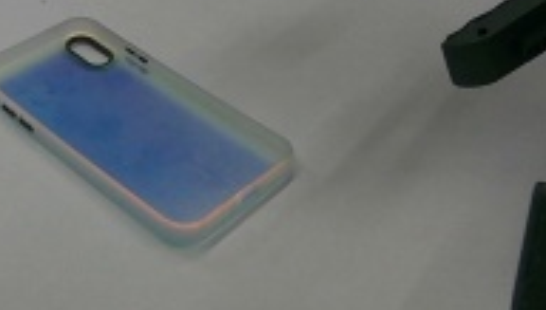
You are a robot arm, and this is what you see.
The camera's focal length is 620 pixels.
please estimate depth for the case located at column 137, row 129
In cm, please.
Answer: 27.5 cm
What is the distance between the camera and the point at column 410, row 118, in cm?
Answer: 31.6 cm
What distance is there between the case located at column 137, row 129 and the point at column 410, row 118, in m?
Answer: 0.133 m
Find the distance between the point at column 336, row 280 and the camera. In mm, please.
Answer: 232 mm
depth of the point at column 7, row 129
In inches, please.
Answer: 10.3 in
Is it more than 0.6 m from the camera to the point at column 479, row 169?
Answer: Nope
